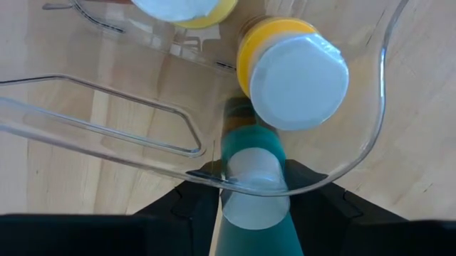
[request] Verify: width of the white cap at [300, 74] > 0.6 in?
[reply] Yes.
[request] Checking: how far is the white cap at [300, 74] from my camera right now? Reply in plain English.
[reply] The white cap at [300, 74] appears at a camera distance of 2.4 in.
